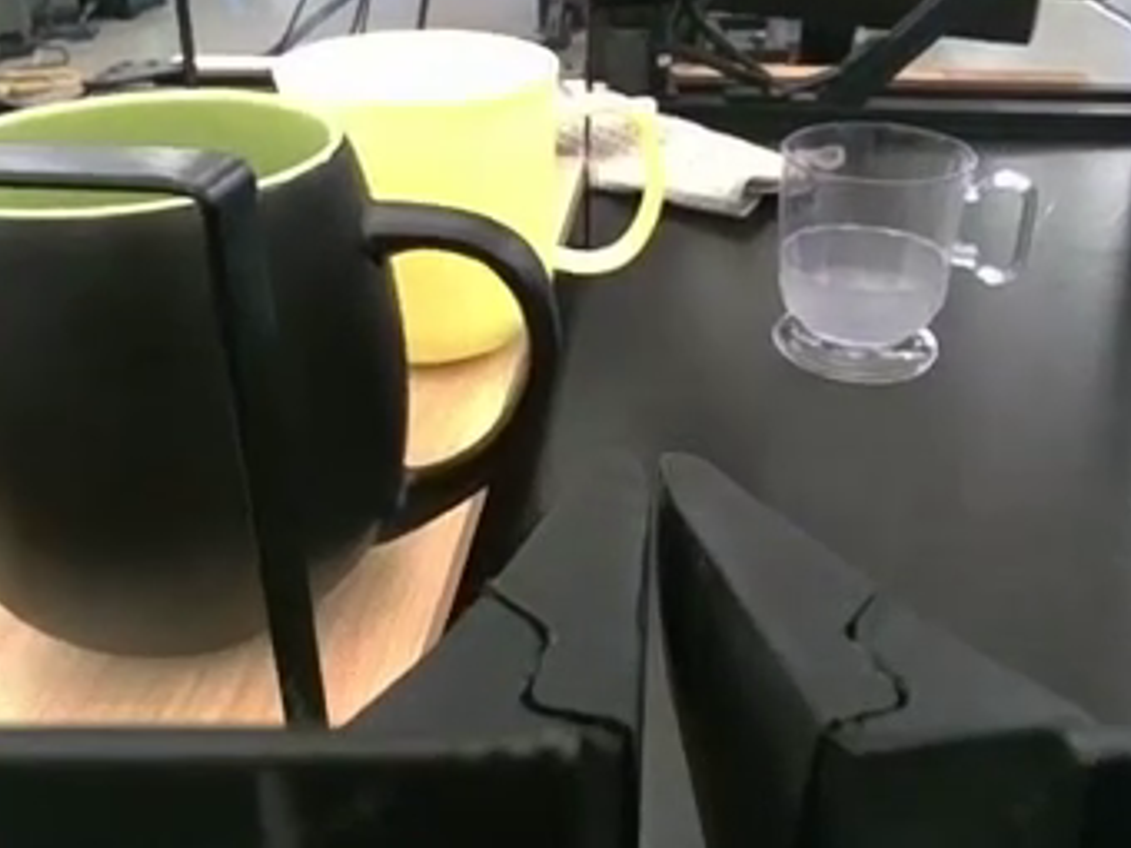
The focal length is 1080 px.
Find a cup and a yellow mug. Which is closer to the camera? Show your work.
Cup: pixel (846, 297), depth ≈ 42.9 cm
Yellow mug: pixel (437, 98), depth ≈ 32.5 cm
Comparison: 32.5 < 42.9
Closer: yellow mug
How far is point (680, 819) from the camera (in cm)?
26.3
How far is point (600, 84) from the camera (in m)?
0.71
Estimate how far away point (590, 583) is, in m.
0.08
